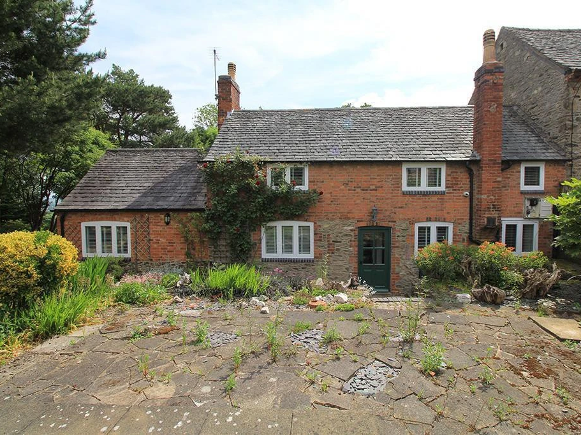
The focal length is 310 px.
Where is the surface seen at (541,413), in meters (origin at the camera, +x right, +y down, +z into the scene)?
(2.72, 2.12, 3.24)

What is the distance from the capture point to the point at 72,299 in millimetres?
6319

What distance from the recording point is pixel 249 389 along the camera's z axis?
384 cm

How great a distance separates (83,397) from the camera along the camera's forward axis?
3.85m

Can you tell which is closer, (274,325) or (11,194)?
(274,325)

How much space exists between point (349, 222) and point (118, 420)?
881 cm

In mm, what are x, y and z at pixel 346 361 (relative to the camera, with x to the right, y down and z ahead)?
(806, 2053, 4388)

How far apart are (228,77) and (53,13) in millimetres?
5955

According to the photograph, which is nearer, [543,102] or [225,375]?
[225,375]

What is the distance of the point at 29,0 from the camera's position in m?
9.98

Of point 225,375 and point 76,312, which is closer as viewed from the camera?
point 225,375

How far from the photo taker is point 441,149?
10.9 metres

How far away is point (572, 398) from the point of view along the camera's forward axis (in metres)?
3.48

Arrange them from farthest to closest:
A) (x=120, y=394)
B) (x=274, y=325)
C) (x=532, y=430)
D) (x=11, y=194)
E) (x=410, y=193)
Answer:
(x=11, y=194) > (x=410, y=193) > (x=274, y=325) > (x=120, y=394) > (x=532, y=430)

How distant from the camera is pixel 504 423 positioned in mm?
3118

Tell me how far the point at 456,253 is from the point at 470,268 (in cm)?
59

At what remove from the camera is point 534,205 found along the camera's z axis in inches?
412

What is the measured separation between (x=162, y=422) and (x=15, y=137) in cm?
1089

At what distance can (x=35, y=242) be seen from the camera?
6.00m

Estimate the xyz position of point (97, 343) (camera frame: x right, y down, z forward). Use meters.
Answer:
(-3.18, 2.09, 5.27)

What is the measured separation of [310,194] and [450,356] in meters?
7.19

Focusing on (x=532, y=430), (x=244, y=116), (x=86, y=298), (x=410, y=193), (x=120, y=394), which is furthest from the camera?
(x=244, y=116)

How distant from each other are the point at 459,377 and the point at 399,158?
26.6ft
